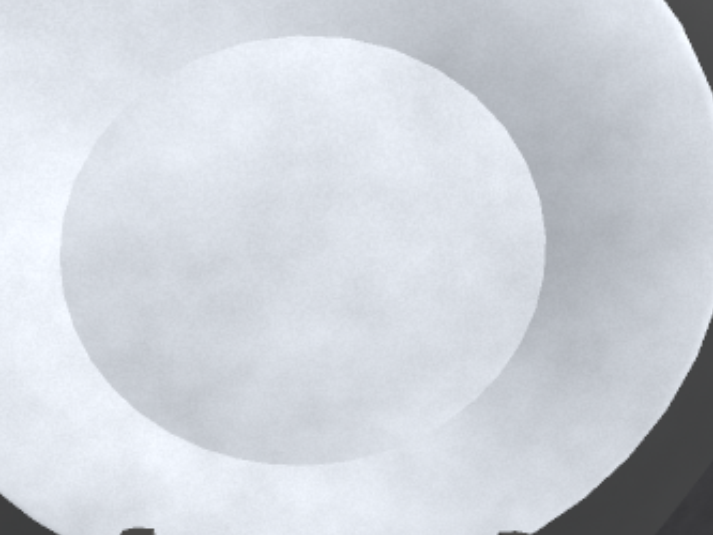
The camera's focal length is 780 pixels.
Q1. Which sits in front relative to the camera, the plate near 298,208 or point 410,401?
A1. the plate near 298,208

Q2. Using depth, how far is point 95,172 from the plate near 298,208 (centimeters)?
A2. approximately 5.1 cm

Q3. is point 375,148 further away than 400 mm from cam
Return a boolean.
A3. false

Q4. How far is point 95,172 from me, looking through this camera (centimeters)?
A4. approximately 18.3 cm

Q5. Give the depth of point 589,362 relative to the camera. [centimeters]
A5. approximately 21.8 cm

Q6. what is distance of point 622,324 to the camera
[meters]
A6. approximately 0.211 m

